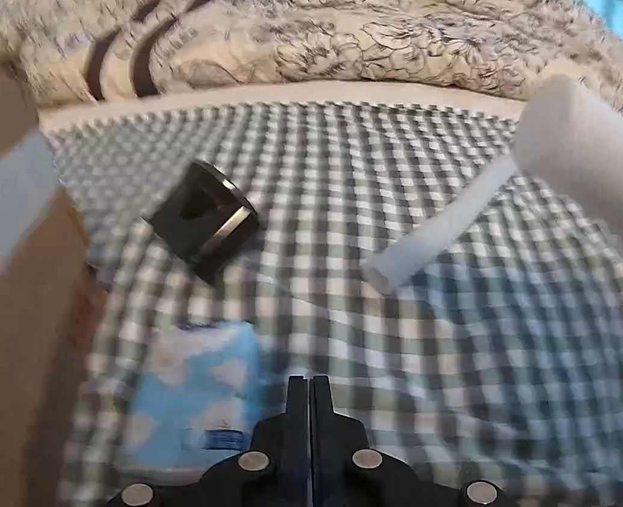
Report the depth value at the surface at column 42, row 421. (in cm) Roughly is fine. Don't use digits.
Eleven centimetres
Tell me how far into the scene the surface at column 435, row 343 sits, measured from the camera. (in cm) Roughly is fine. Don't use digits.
Seventeen centimetres
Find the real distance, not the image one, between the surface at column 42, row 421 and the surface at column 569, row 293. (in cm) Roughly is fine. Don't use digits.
Twenty-nine centimetres
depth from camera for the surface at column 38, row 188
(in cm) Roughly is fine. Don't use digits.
Twelve centimetres
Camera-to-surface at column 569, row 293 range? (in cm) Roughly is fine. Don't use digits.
Nineteen centimetres
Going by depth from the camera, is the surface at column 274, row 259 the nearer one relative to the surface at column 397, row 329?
No
